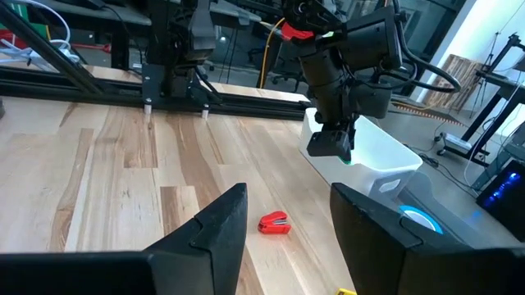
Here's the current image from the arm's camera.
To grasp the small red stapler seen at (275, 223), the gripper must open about 2.7 centimeters.
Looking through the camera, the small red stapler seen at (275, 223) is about 33.2 centimeters away.
